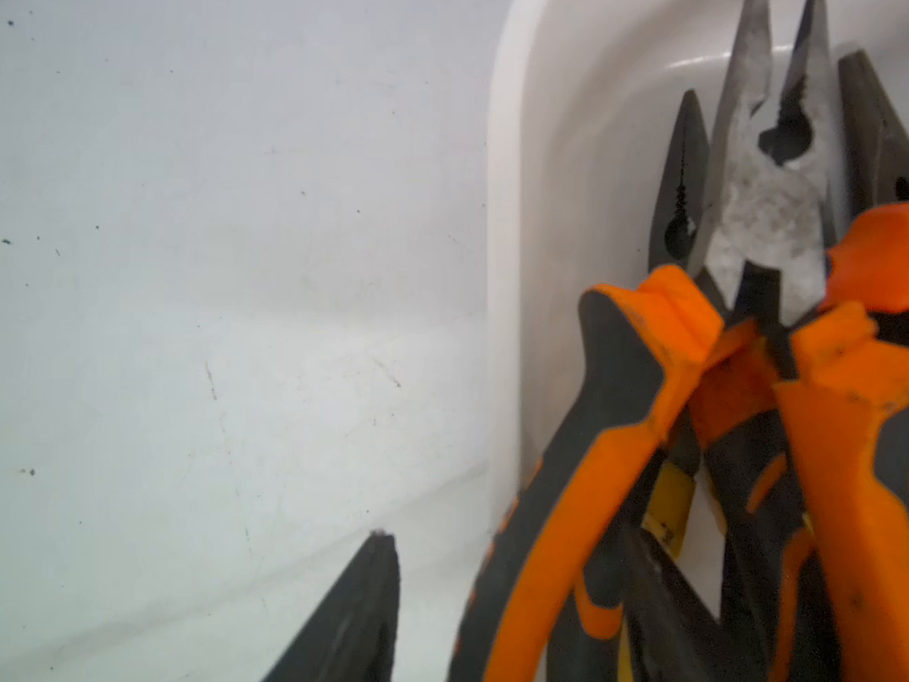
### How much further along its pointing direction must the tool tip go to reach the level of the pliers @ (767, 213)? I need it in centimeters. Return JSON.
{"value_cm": 1.3}

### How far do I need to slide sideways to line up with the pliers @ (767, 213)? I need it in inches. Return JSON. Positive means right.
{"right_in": 1.8}

